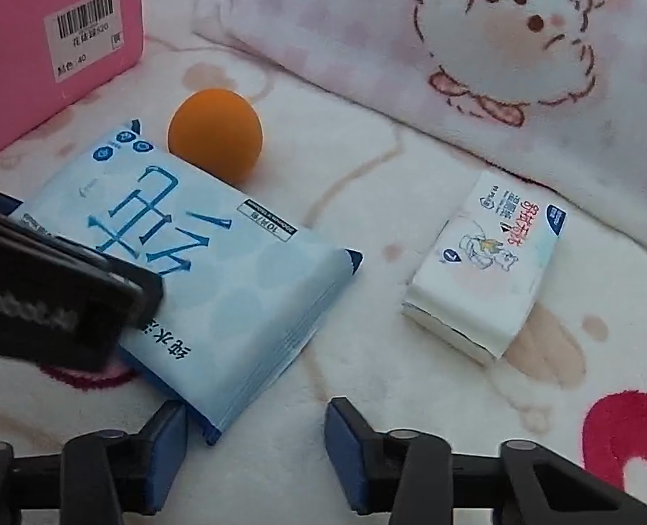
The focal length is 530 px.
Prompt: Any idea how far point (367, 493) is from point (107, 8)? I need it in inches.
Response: 10.4 in

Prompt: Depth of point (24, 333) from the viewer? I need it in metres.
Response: 0.081 m

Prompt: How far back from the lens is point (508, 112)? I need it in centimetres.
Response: 25.5 cm

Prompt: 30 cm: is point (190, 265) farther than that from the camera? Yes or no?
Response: no

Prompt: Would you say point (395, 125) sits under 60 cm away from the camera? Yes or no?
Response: yes

